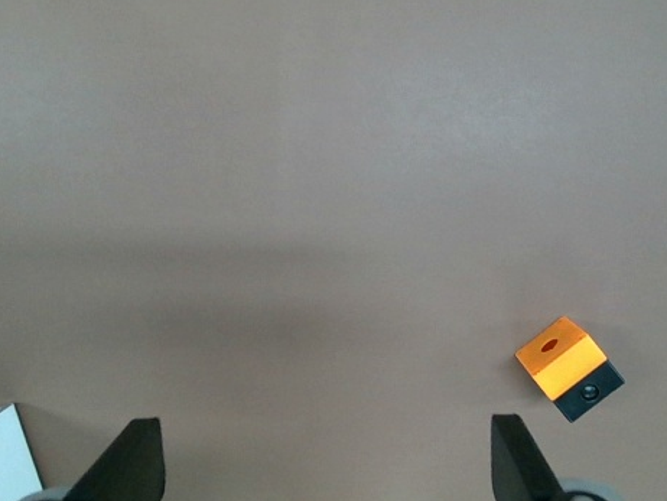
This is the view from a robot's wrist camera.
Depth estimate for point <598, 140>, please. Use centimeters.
59 centimeters
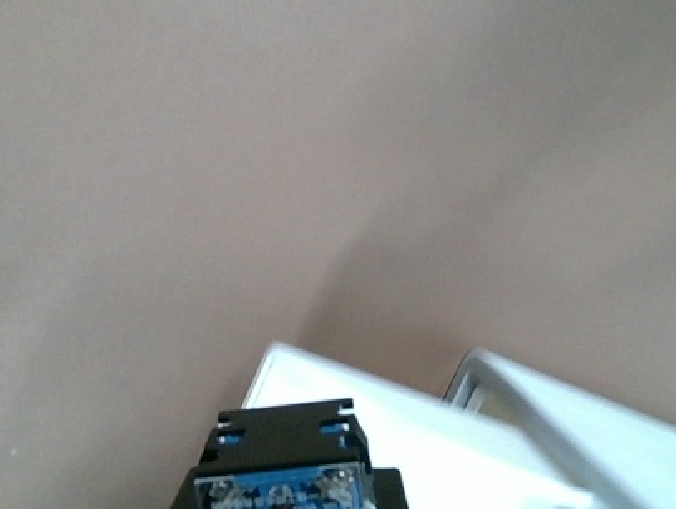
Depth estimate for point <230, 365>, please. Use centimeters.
34 centimeters
